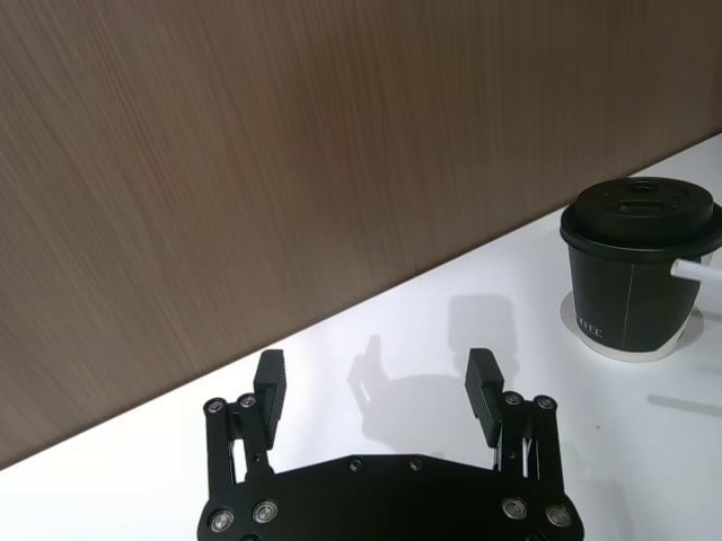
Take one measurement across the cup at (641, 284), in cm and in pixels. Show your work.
Actual span ≈ 12.0 cm
Endpoints: (641, 177), (641, 361)
Apparent span = 361 - 177 = 184 px
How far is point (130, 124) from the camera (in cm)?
29.4
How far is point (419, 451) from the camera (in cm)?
25.8
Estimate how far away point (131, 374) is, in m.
0.363
